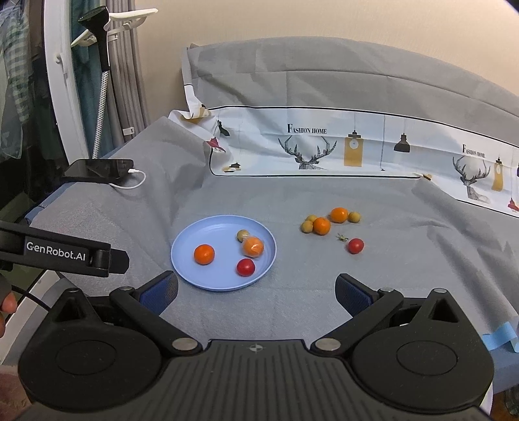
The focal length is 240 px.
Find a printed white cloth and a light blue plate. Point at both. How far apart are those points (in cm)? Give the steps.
Printed white cloth: pixel (324, 145), depth ≈ 73.5 cm
Light blue plate: pixel (194, 241), depth ≈ 47.7 cm
Offset in the image plane ≈ 44.0 cm
Depth offset = 73.5 - 47.7 = 25.8 cm
Distance = √(offset in the image plane² + depth offset²) = √(44.0² + 25.8²) = 51.0 cm
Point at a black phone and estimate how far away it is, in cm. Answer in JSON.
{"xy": [97, 168], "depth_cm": 41.1}
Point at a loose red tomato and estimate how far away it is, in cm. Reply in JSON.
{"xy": [356, 245], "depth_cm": 45.0}
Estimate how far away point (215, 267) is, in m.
0.431
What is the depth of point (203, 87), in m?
0.733
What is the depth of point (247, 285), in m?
0.404
